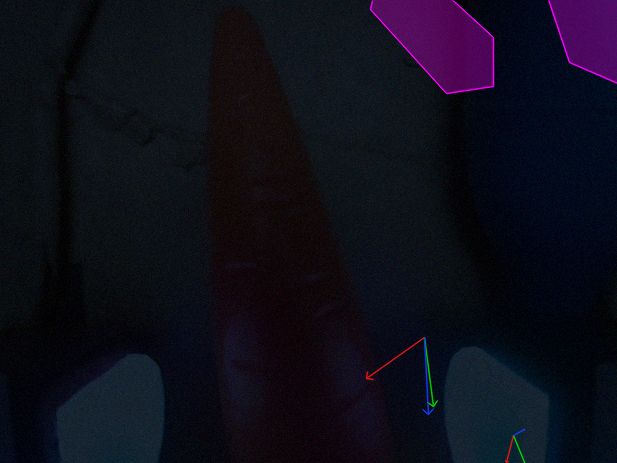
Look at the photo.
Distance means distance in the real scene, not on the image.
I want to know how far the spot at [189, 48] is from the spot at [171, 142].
Estimated: 2 centimeters.

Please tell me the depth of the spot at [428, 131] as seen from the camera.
8 centimeters or so.

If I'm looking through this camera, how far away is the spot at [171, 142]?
Depth: 7 centimeters.

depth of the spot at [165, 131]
Depth: 7 centimeters.

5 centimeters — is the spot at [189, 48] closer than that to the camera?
no

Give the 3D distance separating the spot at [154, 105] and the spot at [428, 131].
approx 6 centimeters

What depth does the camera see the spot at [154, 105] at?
7 centimeters, roughly.

